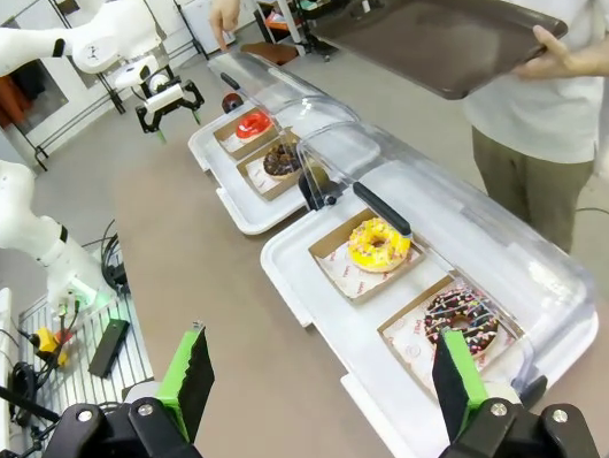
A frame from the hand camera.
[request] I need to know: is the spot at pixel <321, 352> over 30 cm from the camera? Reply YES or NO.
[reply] YES
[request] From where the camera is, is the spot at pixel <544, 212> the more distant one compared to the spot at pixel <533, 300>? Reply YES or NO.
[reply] YES
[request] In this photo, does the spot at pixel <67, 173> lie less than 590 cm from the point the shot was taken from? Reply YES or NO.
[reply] YES
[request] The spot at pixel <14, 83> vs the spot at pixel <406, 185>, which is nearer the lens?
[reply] The spot at pixel <406, 185>
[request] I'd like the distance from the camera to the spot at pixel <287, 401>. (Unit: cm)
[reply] ~52.5 cm
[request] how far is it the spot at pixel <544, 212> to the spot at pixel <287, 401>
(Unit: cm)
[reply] ~69.2 cm
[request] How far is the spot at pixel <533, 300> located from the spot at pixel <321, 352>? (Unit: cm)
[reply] ~29.1 cm
